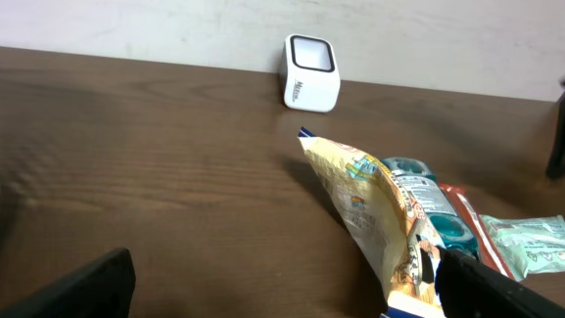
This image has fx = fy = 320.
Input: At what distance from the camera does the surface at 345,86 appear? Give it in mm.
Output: Roughly 644 mm
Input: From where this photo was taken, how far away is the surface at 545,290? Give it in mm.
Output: Roughly 322 mm
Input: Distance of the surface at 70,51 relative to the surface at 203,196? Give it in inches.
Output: Roughly 15 in
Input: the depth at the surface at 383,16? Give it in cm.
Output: Roughly 61 cm
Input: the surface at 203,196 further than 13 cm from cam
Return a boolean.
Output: True
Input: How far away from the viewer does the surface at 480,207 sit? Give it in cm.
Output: Roughly 41 cm
